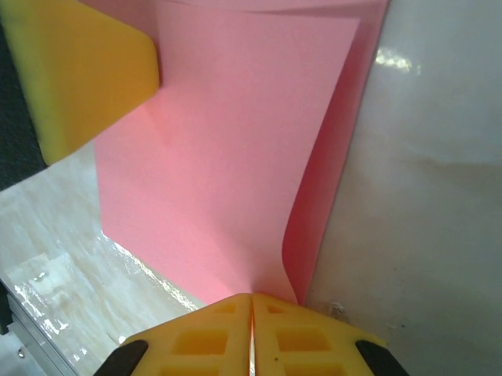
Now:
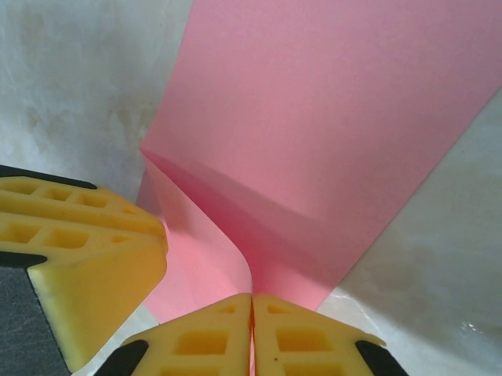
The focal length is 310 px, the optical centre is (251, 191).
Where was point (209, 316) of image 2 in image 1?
on the gripper
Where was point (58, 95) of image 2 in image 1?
out of view
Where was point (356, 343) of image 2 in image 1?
on the gripper
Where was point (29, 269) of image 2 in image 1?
out of view
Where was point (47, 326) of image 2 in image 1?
out of view
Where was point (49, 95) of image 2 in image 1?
out of view
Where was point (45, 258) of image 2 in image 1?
out of view
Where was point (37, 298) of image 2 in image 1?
out of view
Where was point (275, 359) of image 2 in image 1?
on the gripper
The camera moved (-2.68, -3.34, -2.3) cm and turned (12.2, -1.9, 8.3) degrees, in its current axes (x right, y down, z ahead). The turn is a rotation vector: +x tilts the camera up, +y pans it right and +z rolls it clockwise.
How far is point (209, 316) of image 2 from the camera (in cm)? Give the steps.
Same point in image 1: it moves with the camera, so can't triangulate
Depth ≈ 7.4 cm
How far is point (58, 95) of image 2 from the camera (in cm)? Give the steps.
Same point in image 1: out of view, so can't triangulate
Depth ≈ 16.7 cm
